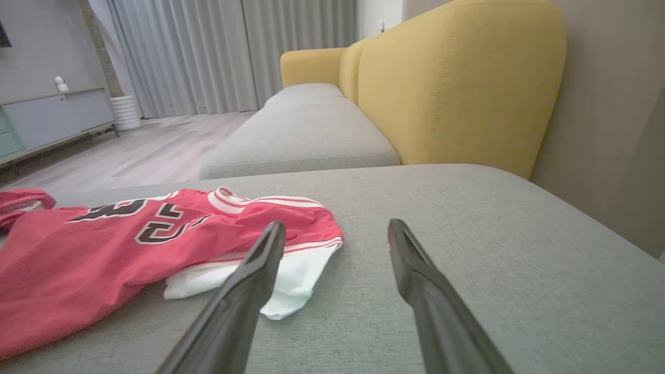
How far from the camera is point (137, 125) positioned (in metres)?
2.976

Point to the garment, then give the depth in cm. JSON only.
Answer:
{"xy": [115, 244], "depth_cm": 22.1}

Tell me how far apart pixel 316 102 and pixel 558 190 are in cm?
105.8

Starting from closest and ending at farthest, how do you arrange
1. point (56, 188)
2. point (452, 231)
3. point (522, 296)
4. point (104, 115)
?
point (522, 296)
point (452, 231)
point (56, 188)
point (104, 115)

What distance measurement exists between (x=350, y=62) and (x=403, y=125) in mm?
1230

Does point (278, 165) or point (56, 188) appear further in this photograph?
point (56, 188)

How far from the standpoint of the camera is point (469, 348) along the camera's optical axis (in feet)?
0.196

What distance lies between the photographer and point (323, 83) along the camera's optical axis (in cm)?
258.7

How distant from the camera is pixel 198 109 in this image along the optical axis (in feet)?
11.711

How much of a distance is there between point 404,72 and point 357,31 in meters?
3.145

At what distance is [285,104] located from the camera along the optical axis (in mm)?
1333

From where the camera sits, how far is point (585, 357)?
17.2 centimetres

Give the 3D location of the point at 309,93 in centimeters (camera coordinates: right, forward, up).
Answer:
(-16.2, 180.5, 81.1)

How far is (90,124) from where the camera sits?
230.1 cm

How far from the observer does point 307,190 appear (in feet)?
1.270

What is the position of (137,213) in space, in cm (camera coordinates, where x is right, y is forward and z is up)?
(-18.8, 24.3, -0.6)

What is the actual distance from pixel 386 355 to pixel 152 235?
231mm

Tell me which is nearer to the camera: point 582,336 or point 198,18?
point 582,336
